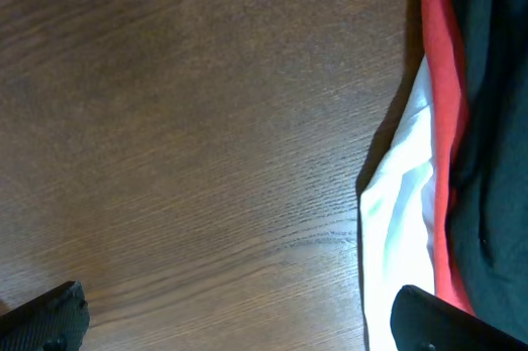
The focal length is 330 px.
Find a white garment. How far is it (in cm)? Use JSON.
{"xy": [398, 196], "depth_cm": 21.2}
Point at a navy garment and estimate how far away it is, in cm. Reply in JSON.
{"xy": [508, 169], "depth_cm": 17.9}
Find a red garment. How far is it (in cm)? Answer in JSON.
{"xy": [442, 39], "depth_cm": 17.3}
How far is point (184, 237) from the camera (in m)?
0.220
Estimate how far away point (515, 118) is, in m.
0.169
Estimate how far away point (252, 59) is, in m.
0.188
